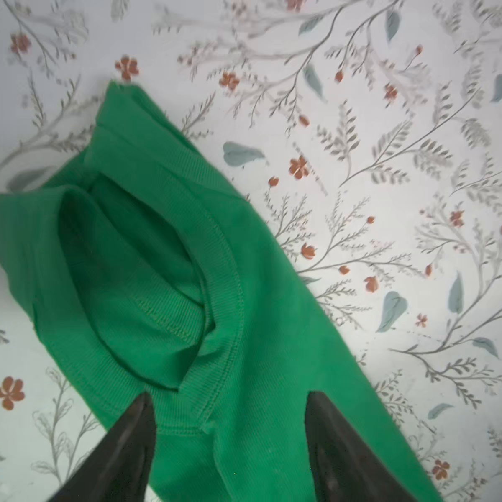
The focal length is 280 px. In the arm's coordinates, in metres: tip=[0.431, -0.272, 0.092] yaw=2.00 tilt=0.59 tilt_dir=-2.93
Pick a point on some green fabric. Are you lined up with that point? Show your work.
Green fabric: at (164, 297)
Where the gripper would land: (213, 351)
Offset right in the picture ≈ -0.031 m
Offset up in the picture ≈ 0.032 m
Picture right, in the arm's axes = (cos(yaw), sin(yaw)) = (cos(2.00), sin(2.00)) = (-0.416, 0.909)
Picture up, in the arm's axes = (-sin(yaw), cos(yaw)) = (-0.909, -0.416)
Move = offset right × picture right + offset up × picture up = -0.031 × (-0.416, 0.909) + 0.032 × (-0.909, -0.416) = (-0.016, -0.041) m
Goal = tip + move = (0.431, -0.272) + (-0.016, -0.041) = (0.415, -0.313) m
Distance to move = √((-0.016)² + (-0.041)²) = 0.044 m
Lined up (within 0.02 m)? 0.044 ≥ 0.02, so no
